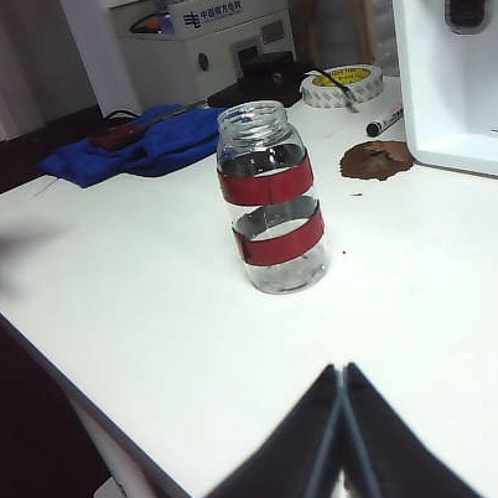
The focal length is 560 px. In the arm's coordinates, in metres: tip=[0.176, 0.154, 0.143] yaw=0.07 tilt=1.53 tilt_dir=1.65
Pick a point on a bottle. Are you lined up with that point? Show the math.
Bottle: pixel (262, 156)
Where the gripper would land if lowered vertically: below the picture
Error right in the picture ≈ -0.051 m
Error up in the picture ≈ 0.264 m
Picture right, in the arm's axes = (cos(yaw), sin(yaw)) = (cos(0.07), sin(0.07)) = (0.998, 0.070)
Picture up, in the arm's axes = (-sin(yaw), cos(yaw)) = (-0.070, 0.998)
Move = error right * picture right + error up * picture up = -0.051 * (0.998, 0.070) + 0.264 * (-0.070, 0.998) = (-0.069, 0.260) m
Target = tip + move = (0.176, 0.154) + (-0.069, 0.260) = (0.107, 0.414) m
Length of the move = sqrt((-0.069)^2 + 0.260^2) = 0.269 m
Lined up (within 0.02 m)? 0.269 >= 0.02, so no
